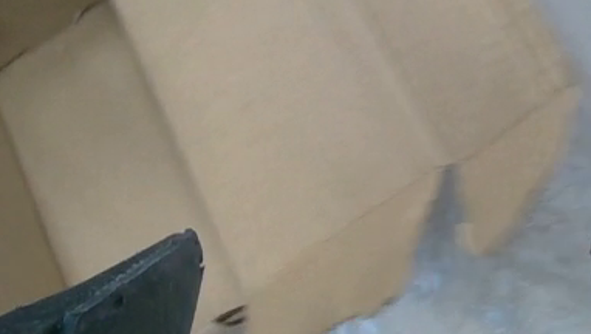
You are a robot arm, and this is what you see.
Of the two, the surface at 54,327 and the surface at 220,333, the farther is the surface at 220,333.
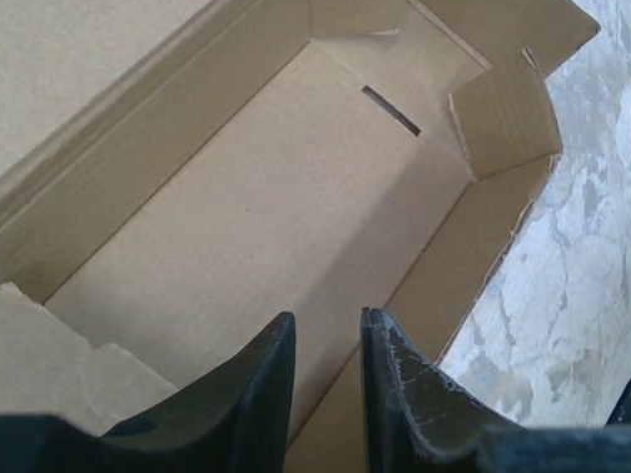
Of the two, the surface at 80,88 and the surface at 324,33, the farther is the surface at 324,33.
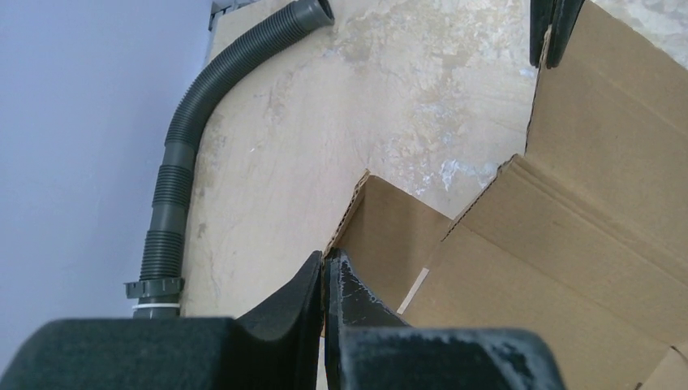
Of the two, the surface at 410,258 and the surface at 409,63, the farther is the surface at 409,63.
